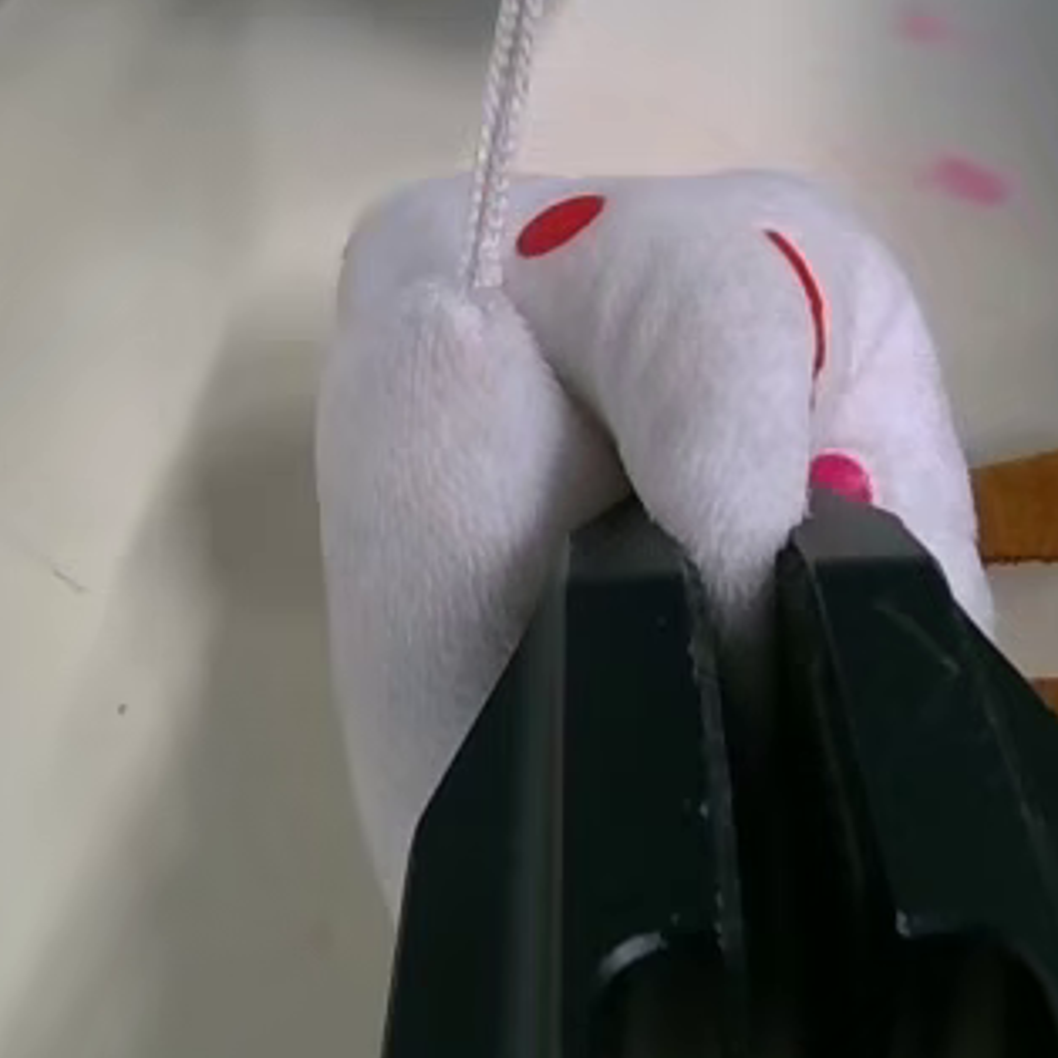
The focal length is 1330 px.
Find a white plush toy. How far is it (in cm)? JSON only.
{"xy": [645, 379], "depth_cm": 8.8}
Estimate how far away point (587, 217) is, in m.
0.098
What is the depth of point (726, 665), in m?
0.079
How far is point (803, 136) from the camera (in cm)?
16.3
